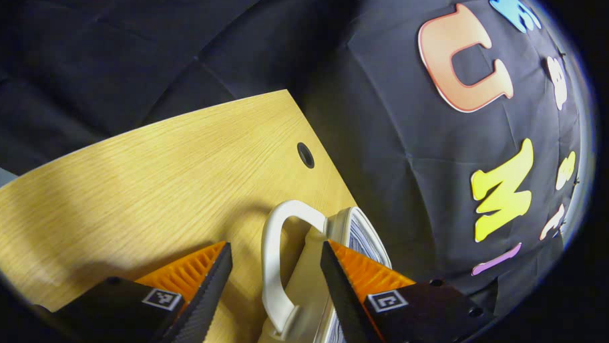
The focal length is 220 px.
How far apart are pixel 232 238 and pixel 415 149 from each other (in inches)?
17.85

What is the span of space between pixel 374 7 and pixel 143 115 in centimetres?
62.6

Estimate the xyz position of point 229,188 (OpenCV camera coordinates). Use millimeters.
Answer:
(-61, 16, 166)

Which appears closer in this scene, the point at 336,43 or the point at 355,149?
the point at 336,43

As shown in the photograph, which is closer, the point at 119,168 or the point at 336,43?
the point at 119,168

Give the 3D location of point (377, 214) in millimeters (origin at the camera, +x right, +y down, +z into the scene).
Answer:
(204, 136, 555)

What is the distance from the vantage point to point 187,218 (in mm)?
120

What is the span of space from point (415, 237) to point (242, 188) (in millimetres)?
603

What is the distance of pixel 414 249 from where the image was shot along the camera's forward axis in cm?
59.5

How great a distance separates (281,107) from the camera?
0.343 m

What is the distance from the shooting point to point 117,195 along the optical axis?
8.0 cm

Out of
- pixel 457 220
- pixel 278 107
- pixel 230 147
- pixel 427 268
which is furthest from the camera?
pixel 427 268

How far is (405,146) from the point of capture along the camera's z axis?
1.485 feet

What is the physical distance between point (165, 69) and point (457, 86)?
2.180ft

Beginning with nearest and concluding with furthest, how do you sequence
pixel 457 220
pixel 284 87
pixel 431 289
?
1. pixel 431 289
2. pixel 284 87
3. pixel 457 220

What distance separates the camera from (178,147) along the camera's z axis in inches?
5.17

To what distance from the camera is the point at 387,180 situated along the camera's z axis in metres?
0.500

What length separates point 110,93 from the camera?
0.976ft

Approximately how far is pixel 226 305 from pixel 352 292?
0.297 feet

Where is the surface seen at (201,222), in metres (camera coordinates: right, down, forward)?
(-0.069, 0.041, 0.129)

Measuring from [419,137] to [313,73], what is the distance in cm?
28.9

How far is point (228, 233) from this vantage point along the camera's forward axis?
0.480 ft
